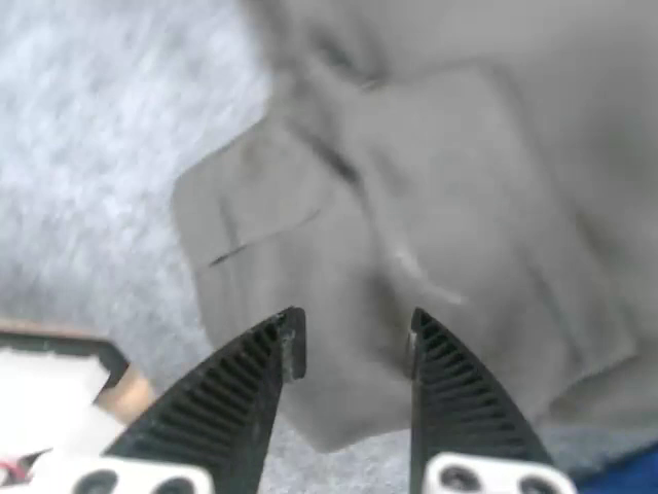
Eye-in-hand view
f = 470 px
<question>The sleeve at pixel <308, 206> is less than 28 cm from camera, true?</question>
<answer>yes</answer>
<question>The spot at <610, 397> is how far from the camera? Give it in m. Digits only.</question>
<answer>0.187</answer>
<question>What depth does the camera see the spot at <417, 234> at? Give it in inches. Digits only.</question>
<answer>6.0</answer>
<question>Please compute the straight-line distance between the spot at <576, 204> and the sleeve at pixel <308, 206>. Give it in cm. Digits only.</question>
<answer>8.6</answer>
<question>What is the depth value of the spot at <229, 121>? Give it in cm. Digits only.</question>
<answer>13.8</answer>
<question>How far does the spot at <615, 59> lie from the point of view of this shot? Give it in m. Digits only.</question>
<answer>0.132</answer>
